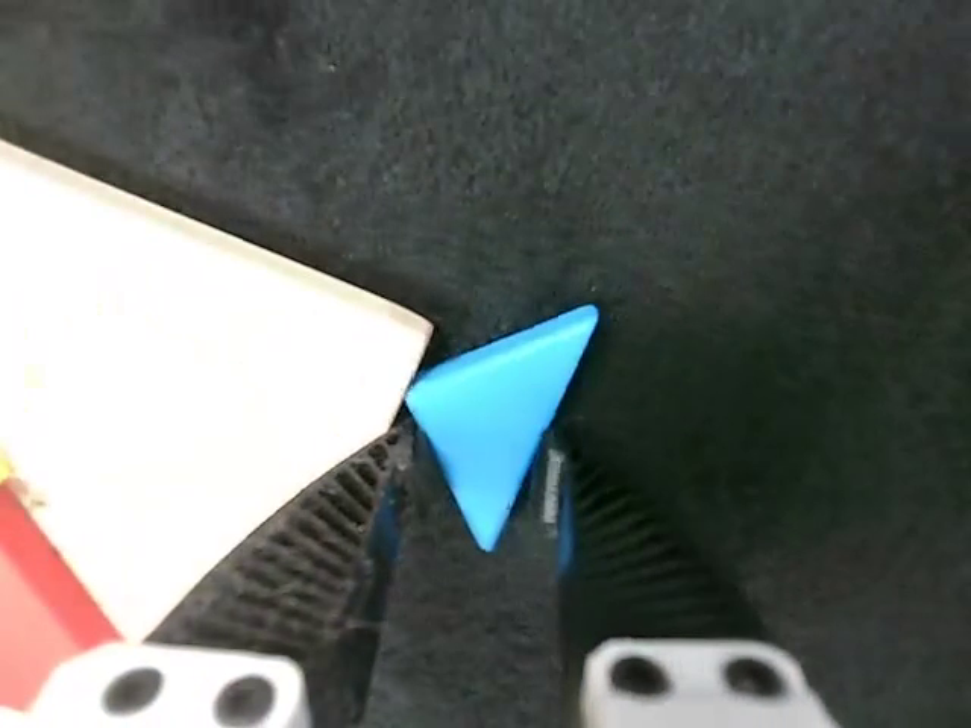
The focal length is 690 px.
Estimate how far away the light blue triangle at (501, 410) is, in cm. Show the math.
Actual size ≈ 2.4 cm
Endpoints: (421, 373), (546, 431)
Size in pixels = √((546 - 421)² + (431 - 373)²) = 138 px
Distance = focal length · actual size / size in pixels = 690 · 2.4 / 138 = 12.0 cm
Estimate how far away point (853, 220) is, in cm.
11.3
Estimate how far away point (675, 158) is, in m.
0.110
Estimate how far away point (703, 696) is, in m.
0.073
